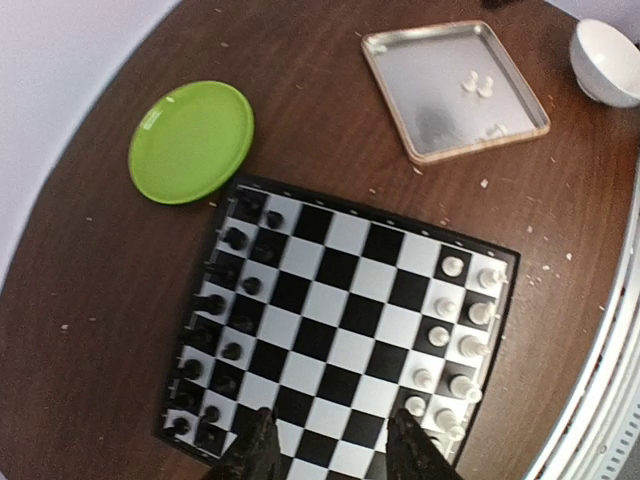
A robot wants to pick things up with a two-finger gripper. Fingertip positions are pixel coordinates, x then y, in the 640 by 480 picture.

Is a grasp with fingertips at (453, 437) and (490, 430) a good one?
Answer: No

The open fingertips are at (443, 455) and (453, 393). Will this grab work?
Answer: No

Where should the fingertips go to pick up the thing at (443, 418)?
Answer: [[430, 425], [468, 422]]

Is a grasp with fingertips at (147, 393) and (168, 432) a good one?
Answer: No

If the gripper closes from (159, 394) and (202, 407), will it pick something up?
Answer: No

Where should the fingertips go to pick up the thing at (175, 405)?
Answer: [[174, 376], [186, 425]]

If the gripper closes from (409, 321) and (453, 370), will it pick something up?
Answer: No

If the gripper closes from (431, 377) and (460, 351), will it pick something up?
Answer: No

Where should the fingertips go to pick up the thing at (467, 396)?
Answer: [[440, 405], [482, 368]]

